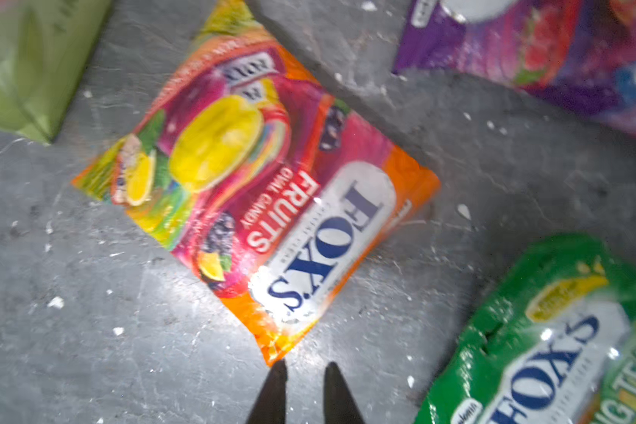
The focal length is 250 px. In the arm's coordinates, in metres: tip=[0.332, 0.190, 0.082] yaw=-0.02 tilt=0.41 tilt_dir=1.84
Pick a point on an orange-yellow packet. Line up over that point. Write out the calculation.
Orange-yellow packet: at (251, 172)
Where the gripper would land: (313, 320)
Offset right in the picture ≈ -0.030 m
Offset up in the picture ≈ 0.073 m
Picture right, in the arm's axes = (cos(yaw), sin(yaw)) = (cos(-0.02), sin(-0.02)) = (1.000, -0.020)
Picture up, in the arm's axes = (-sin(yaw), cos(yaw)) = (0.020, 1.000)
Move = offset right × picture right + offset up × picture up = -0.030 × (1.000, -0.020) + 0.073 × (0.020, 1.000) = (-0.029, 0.074) m
Goal = tip + move = (0.332, 0.190) + (-0.029, 0.074) = (0.303, 0.264) m
Distance to move = √((-0.029)² + 0.074²) = 0.079 m
Lined up to begin with (within 0.02 m)? 0.079 ≥ 0.02, so no
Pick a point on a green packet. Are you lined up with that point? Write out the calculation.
Green packet: at (561, 377)
Where the gripper would land: (313, 320)
Offset right in the picture ≈ 0.127 m
Offset up in the picture ≈ -0.023 m
Picture right, in the arm's axes = (cos(yaw), sin(yaw)) = (cos(-0.02), sin(-0.02)) = (1.000, -0.020)
Picture up, in the arm's axes = (-sin(yaw), cos(yaw)) = (0.020, 1.000)
Move = offset right × picture right + offset up × picture up = 0.127 × (1.000, -0.020) + (-0.023) × (0.020, 1.000) = (0.127, -0.026) m
Goal = tip + move = (0.332, 0.190) + (0.127, -0.026) = (0.459, 0.164) m
Distance to move = √(0.127² + (-0.026)²) = 0.130 m
Lined up (within 0.02 m)? 0.130 ≥ 0.02, so no
